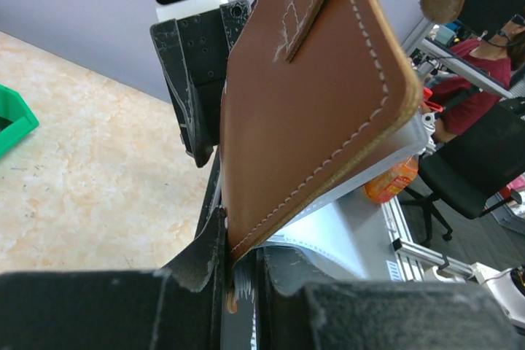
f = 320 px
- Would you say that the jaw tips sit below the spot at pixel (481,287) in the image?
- No.
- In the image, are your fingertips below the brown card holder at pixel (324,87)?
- Yes.
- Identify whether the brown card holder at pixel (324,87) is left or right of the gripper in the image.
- Looks like right.
